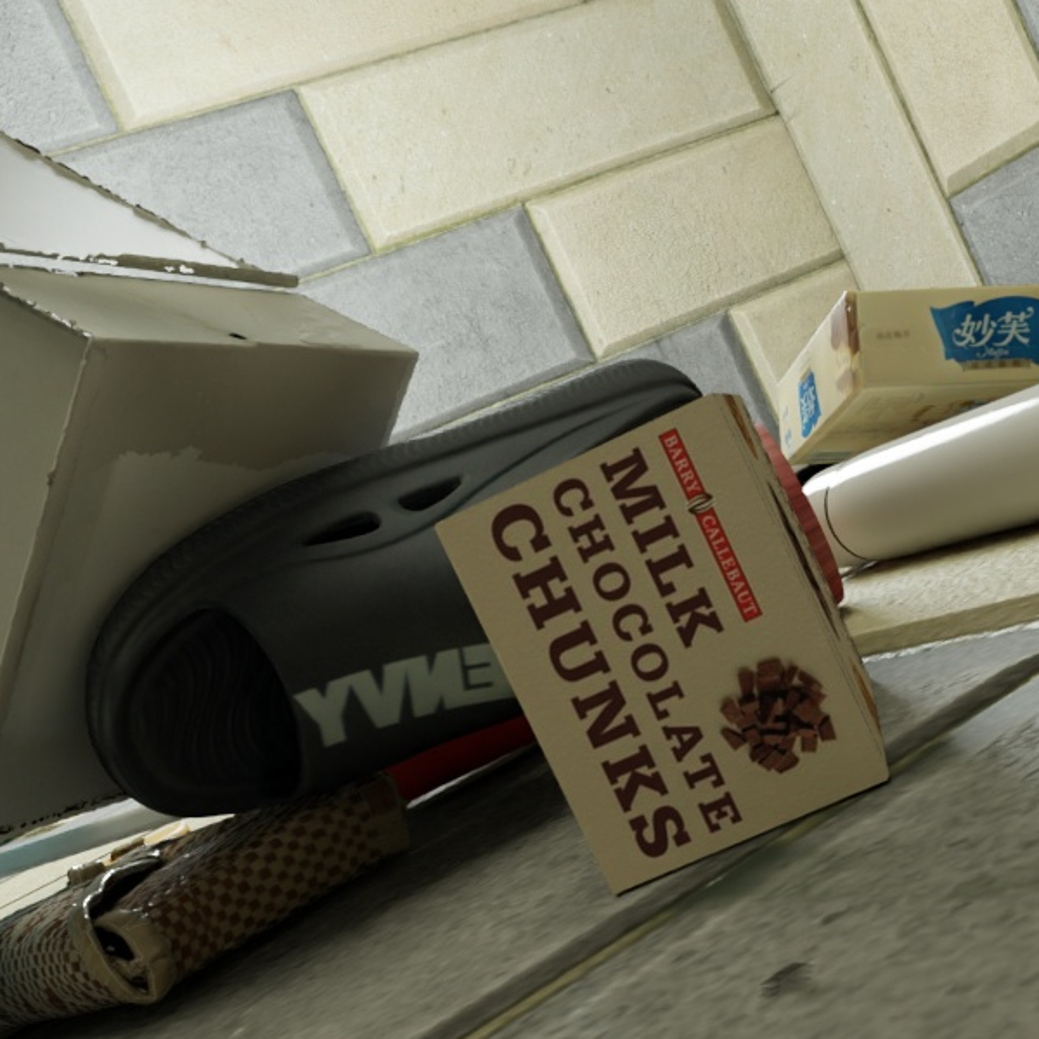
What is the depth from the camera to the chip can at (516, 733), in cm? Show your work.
Edge pixels: (407, 804), (786, 457)
True span across the view ≈ 21.9 cm
Apparent span = √((786 − 407)² + (804 − 457)²) = 514 px
Focal length ≈ 1590 px
Distance from the camera = focal length × true span / apparent span = 1590 × 21.9 / 514 = 67.7 cm
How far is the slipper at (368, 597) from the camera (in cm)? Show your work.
Edge pixels: (103, 625), (702, 395)
True span across the view ≈ 21.7 cm
Apparent span = √((702 − 103)² + (625 − 395)²) = 642 px
Distance from the camera = focal length × true span / apparent span = 1590 × 21.7 / 642 = 53.7 cm
